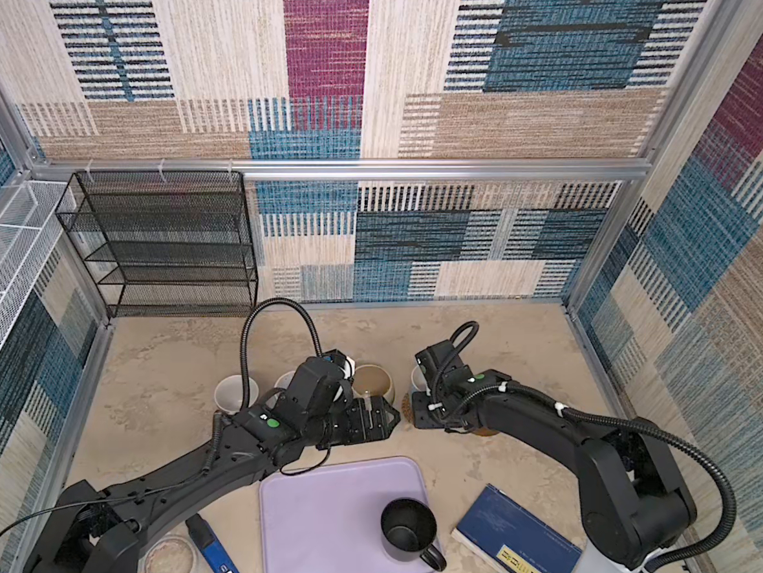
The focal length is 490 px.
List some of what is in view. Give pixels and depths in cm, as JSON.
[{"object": "blue hardcover book", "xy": [503, 535], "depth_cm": 85.9}, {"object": "blue black stapler", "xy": [229, 569], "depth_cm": 79.9}]
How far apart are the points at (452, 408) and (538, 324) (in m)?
0.604
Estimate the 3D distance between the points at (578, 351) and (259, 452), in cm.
88.4
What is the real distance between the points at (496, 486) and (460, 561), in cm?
16.0
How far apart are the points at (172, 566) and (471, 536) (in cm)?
51.8
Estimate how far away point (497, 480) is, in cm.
94.1
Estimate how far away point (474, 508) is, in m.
0.889
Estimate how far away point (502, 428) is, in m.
0.652
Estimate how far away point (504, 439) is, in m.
0.990
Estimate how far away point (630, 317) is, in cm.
105.1
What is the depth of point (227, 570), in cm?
80.0
